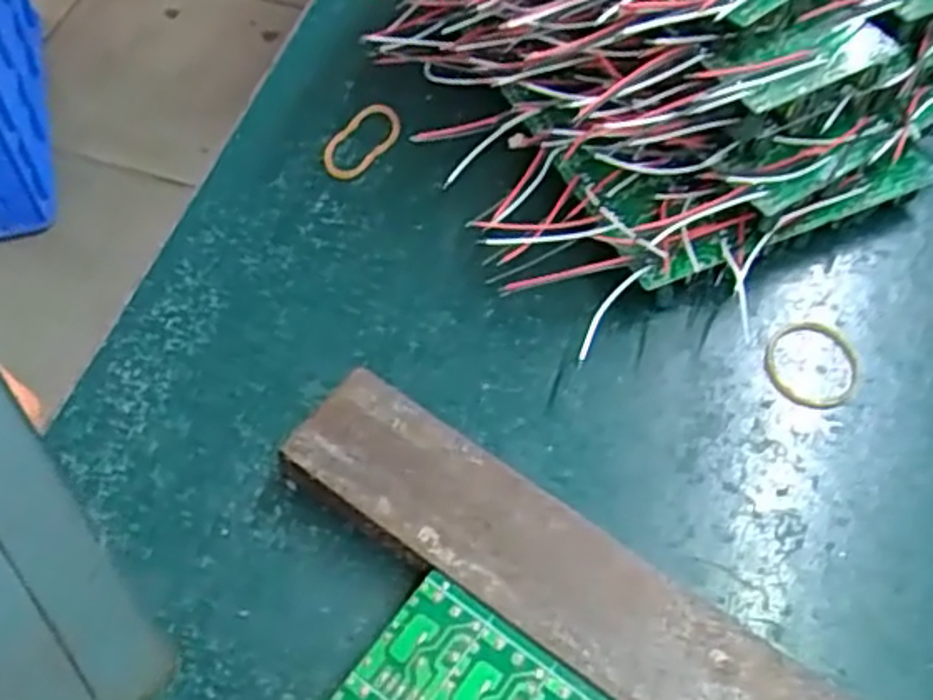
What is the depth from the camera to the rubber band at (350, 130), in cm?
33.8
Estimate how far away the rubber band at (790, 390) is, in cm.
28.7
